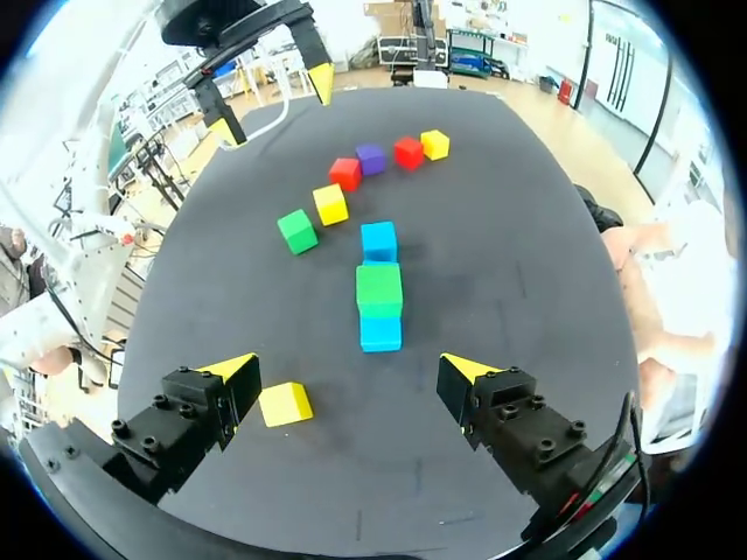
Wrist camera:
Operator: How far away from the viewer does the red cube seen at [346, 172] sit?
[A] 0.089 m
[B] 0.275 m
[C] 0.157 m
Robot: B
Operator: How wide must the gripper open to fit around the small yellow cube seen at [328, 197]?
[A] 0.029 m
[B] 0.062 m
[C] 0.130 m
[D] 0.014 m
Robot: A
Operator: How wide does the hand have to open to take the green cube seen at [297, 228]?
[A] 0.100 m
[B] 0.055 m
[C] 0.182 m
[D] 0.030 m
Robot: D
Operator: How far is the small yellow cube seen at [328, 197] from where the picture was taken?
[A] 1.091 m
[B] 0.414 m
[C] 0.672 m
[D] 0.255 m
Robot: D
